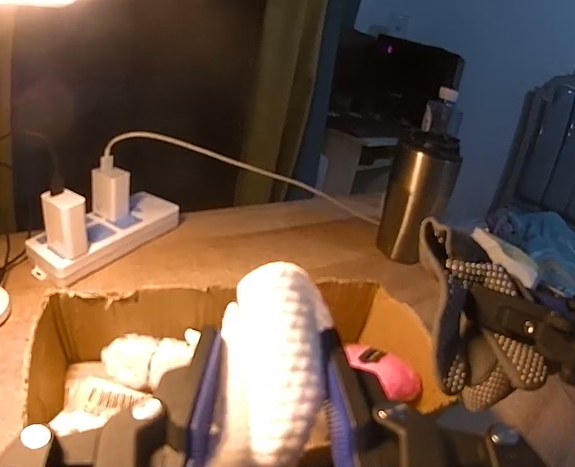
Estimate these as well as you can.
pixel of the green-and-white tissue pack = no green-and-white tissue pack in this image
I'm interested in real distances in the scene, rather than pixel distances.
the point at (558,99) to the point at (138,83) dist = 199.6 centimetres
open cardboard box position in the image = (57,341)
closest between the power strip and the point at (442,56) = the power strip
the point at (287,163) to the point at (412,403) straight line = 89.6 centimetres
